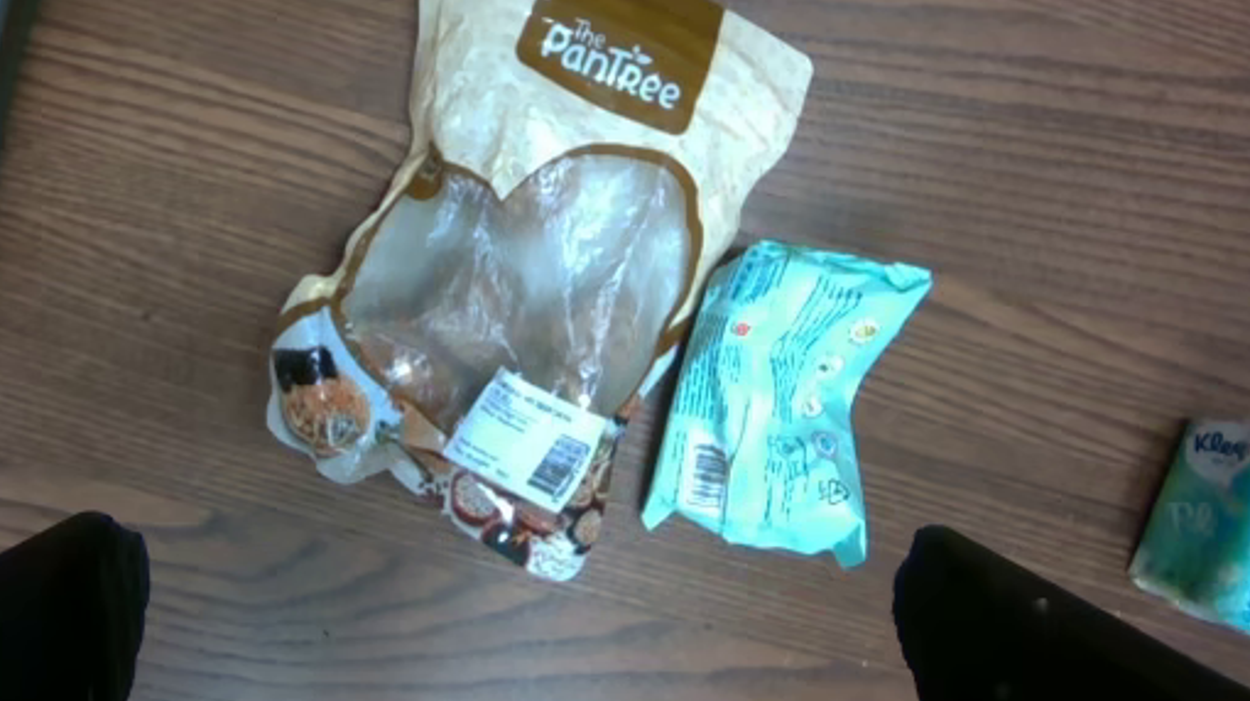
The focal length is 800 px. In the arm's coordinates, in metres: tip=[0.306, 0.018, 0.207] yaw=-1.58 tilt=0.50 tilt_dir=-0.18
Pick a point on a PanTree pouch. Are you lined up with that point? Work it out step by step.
PanTree pouch: pixel (471, 349)
Spot straight below the gripper: (461, 395)
Gap right in the picture ≈ 0.003 m
Gap up in the picture ≈ 0.017 m
Picture right, in the arm's axes = (cos(yaw), sin(yaw)) = (cos(-1.58), sin(-1.58)) = (-0.009, -1.000)
Picture up, in the arm's axes = (-sin(yaw), cos(yaw)) = (1.000, -0.009)
Move = gap right × picture right + gap up × picture up = 0.003 × (-0.009, -1.000) + 0.017 × (1.000, -0.009) = (0.017, -0.003) m
New position = tip + move = (0.306, 0.018) + (0.017, -0.003) = (0.323, 0.015) m
Distance to move = √(0.017² + (-0.003)²) = 0.017 m
Lined up (within 0.02 m)? 0.017 < 0.02, so yes
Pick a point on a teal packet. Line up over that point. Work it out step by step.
Teal packet: pixel (802, 314)
Spot straight below the gripper: (461, 395)
Gap right in the picture ≈ 0.122 m
Gap up in the picture ≈ 0.030 m
Picture right, in the arm's axes = (cos(yaw), sin(yaw)) = (cos(-1.58), sin(-1.58)) = (-0.009, -1.000)
Picture up, in the arm's axes = (-sin(yaw), cos(yaw)) = (1.000, -0.009)
Move = gap right × picture right + gap up × picture up = 0.122 × (-0.009, -1.000) + 0.030 × (1.000, -0.009) = (0.029, -0.122) m
New position = tip + move = (0.306, 0.018) + (0.029, -0.122) = (0.335, -0.104) m
Distance to move = √(0.029² + (-0.122)²) = 0.125 m
Lined up to begin with (within 0.02 m)? 0.125 ≥ 0.02, so no
